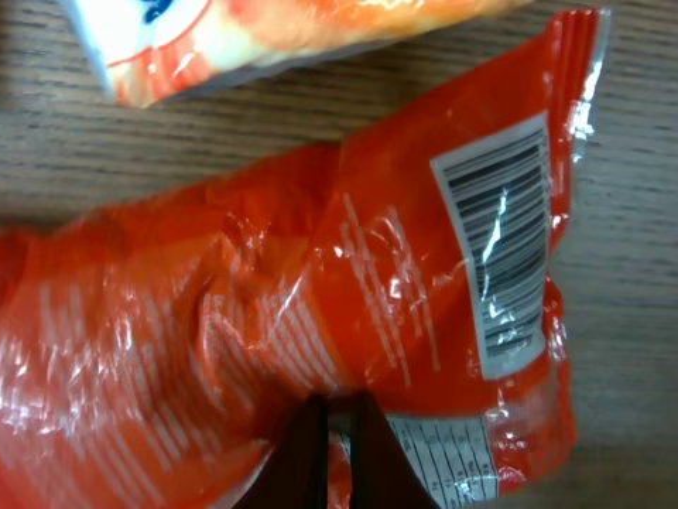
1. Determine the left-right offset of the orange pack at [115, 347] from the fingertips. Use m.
left: 0.042
